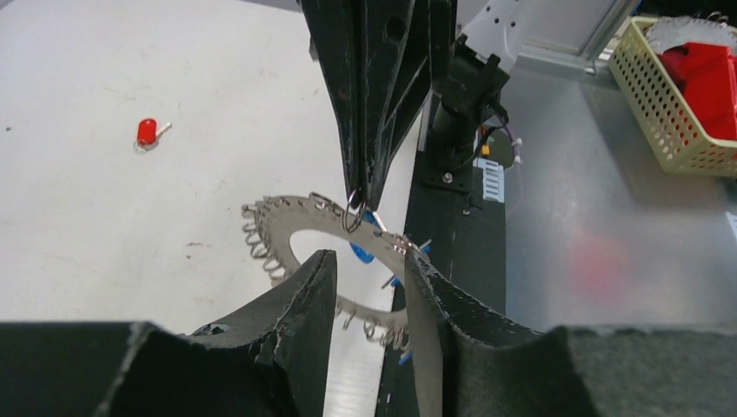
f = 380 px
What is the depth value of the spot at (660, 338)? 3.3 cm, roughly.
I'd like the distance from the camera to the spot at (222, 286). Maybe 39.9 cm.
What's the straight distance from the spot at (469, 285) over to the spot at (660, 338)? 41.6 cm or so.
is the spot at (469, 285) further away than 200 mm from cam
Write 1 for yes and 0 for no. 1
